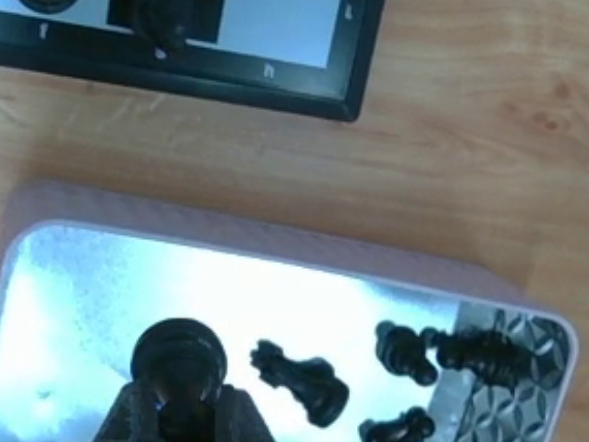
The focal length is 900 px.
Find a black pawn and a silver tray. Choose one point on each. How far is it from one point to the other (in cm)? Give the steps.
Black pawn: pixel (304, 379), depth ≈ 30.0 cm
Silver tray: pixel (122, 261), depth ≈ 27.8 cm
Difference across the image ≈ 7.0 cm
Depth difference = 30.0 − 27.8 = 2.2 cm
Total distance = √(difference across the image² + depth difference²) = √(7.0² + 2.2²) = 7.3 cm
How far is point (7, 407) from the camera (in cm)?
28.5
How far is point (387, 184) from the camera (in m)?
0.291
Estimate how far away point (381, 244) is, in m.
0.297
